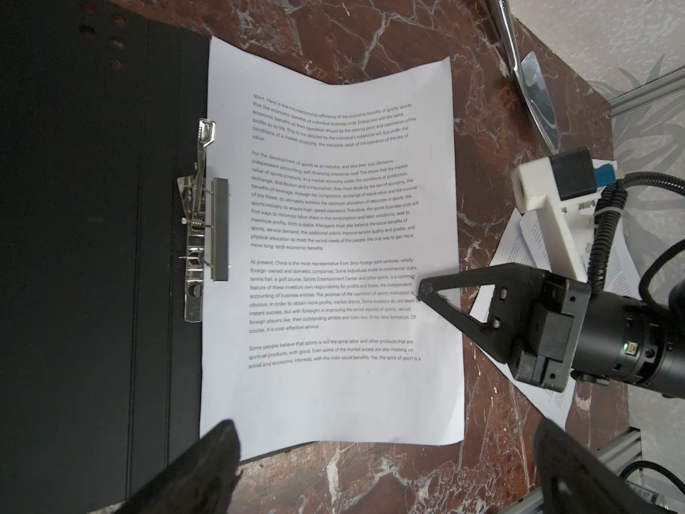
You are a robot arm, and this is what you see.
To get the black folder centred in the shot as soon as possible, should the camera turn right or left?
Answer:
left
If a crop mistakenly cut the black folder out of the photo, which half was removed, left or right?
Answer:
left
